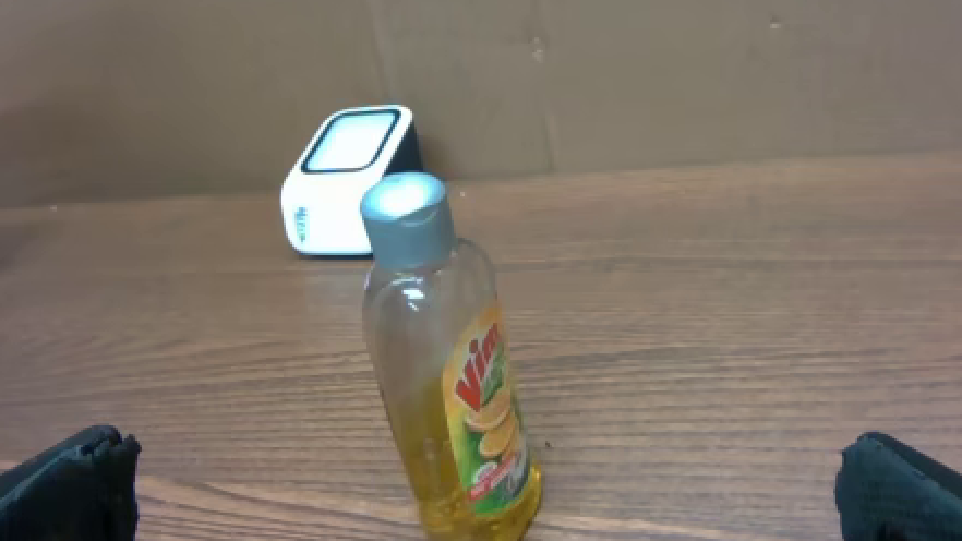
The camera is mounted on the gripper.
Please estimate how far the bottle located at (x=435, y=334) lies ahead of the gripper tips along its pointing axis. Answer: Still 14.0cm.
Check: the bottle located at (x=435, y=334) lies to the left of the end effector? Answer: Yes
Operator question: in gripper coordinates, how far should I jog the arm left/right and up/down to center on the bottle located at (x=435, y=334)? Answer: Shift 2.6cm left and 7.6cm down.
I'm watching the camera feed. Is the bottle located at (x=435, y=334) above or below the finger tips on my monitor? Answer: In the photo, the bottle located at (x=435, y=334) is above the finger tips.
